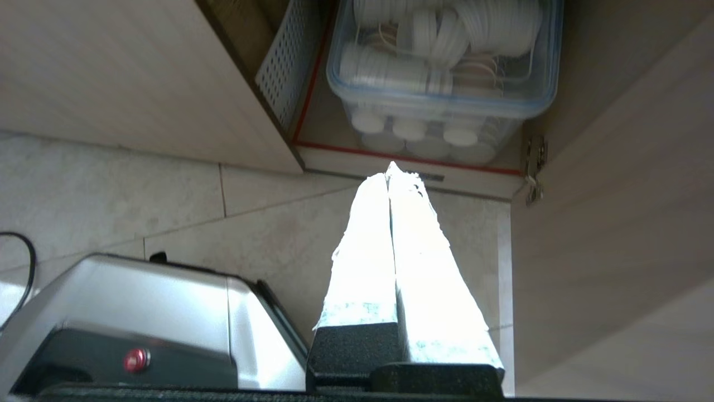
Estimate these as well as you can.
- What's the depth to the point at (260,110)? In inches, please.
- About 19.6 inches from the camera.
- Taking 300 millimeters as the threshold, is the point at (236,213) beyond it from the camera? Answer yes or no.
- Yes
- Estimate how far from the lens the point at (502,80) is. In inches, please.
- About 18.5 inches from the camera.
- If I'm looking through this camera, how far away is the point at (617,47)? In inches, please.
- It's roughly 14.5 inches from the lens.
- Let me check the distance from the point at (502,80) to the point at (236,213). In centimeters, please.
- Just about 58.2 centimeters.
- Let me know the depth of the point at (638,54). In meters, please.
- I'd estimate 0.332 meters.
